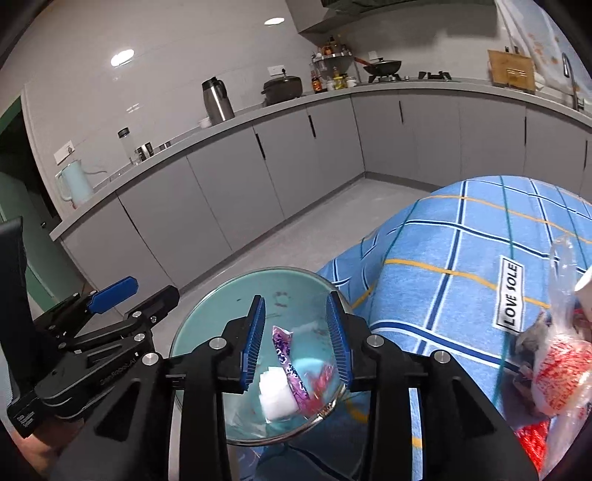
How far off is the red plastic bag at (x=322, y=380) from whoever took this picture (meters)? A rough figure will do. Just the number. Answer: 0.33
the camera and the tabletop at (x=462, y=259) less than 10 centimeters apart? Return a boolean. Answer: False
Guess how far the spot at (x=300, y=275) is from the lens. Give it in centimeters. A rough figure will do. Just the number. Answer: 29
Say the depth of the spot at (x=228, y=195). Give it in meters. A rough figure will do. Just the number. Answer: 1.18
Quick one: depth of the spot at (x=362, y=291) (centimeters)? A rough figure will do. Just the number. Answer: 33
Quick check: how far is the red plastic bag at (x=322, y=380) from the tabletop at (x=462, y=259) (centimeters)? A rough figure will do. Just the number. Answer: 29
